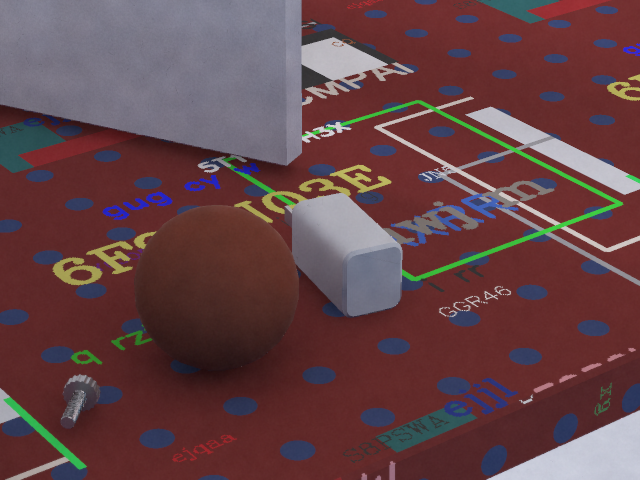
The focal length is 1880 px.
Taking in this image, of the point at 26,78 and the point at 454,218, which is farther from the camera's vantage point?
the point at 26,78

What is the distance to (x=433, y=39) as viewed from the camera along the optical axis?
928 millimetres

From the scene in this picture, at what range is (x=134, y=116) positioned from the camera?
81.1cm

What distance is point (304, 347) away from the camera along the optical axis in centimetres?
66.7

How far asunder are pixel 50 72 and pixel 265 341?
0.785 feet

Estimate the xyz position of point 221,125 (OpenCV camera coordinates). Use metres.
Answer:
(-0.041, -0.048, 0.793)

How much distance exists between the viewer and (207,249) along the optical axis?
622mm

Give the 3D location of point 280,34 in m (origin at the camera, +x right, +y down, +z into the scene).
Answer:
(-0.016, -0.083, 0.760)

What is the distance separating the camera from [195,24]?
30.58 inches

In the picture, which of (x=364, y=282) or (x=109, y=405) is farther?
(x=364, y=282)

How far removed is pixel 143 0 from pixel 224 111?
57 millimetres

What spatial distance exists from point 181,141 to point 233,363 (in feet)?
0.629

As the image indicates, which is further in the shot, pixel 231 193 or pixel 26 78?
pixel 26 78

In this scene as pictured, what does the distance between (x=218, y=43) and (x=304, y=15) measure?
7.41 inches

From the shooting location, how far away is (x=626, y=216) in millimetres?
758

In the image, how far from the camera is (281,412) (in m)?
0.629

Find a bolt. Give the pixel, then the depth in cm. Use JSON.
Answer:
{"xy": [78, 398], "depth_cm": 62.2}

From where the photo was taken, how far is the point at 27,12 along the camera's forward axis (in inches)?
32.04
